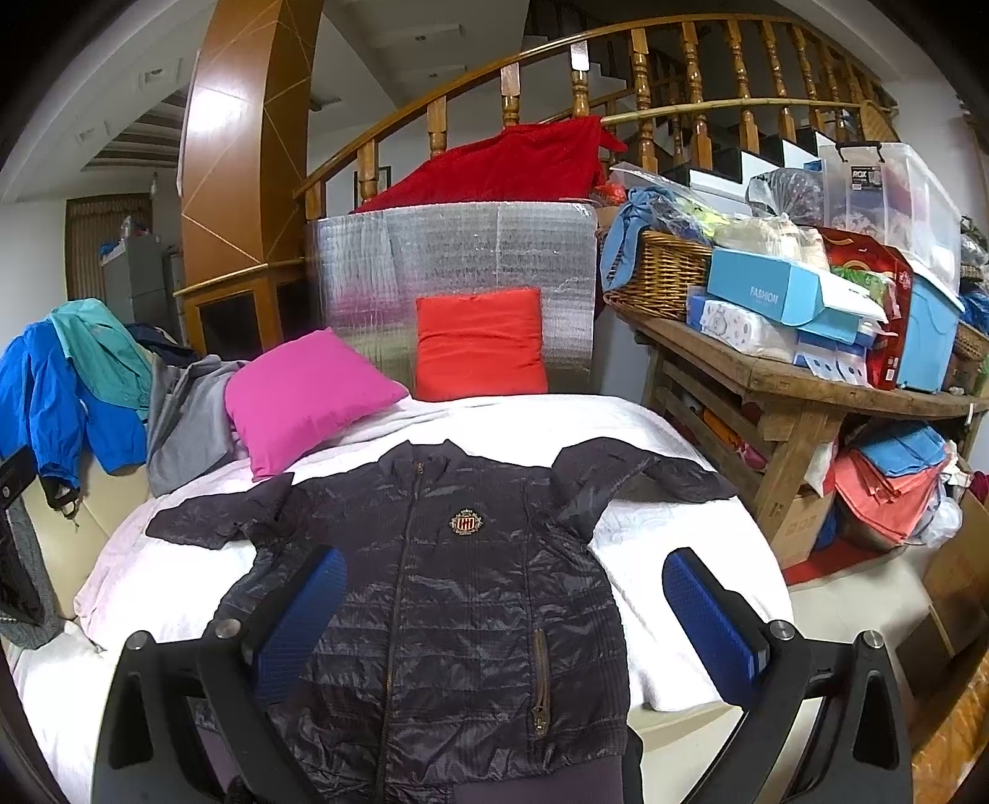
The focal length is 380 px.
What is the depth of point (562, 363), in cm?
132.9
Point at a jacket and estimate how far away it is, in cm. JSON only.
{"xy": [468, 660], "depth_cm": 37.8}
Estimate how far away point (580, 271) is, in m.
1.171
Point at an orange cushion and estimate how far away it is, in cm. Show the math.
Location: (482, 341)
Edge pixels: (418, 349), (541, 340)
Span in pixels = √((541 − 418)² + (349 − 340)²) = 123 px
Real span ≈ 38.9 cm
Depth = focal length × real span ÷ span in pixels = 380 × 38.9 ÷ 123 = 120.2 cm
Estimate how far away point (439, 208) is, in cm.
108.6
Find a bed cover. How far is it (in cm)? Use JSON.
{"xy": [537, 425], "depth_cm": 89.6}
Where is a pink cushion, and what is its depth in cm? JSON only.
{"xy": [307, 389], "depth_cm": 79.2}
